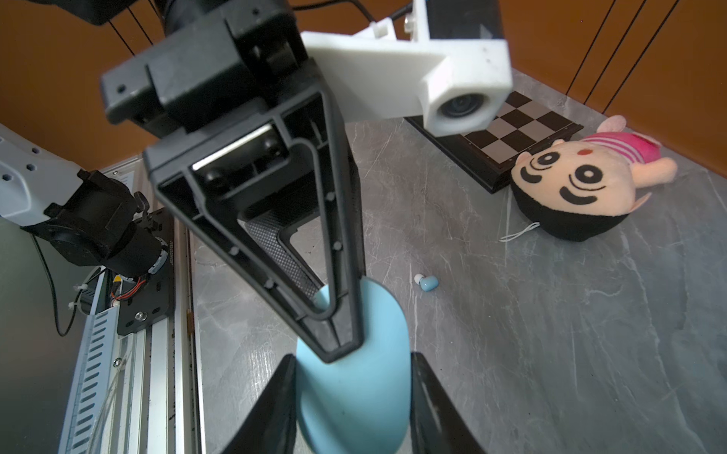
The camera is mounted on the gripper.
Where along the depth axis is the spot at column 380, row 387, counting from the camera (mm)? about 85 mm
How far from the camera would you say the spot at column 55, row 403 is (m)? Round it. about 0.30 m
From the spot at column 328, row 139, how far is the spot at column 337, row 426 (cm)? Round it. about 9 cm
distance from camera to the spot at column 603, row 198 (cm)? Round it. about 26 cm
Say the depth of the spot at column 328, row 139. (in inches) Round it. about 4 in
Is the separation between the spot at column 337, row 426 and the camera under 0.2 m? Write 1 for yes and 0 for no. 1
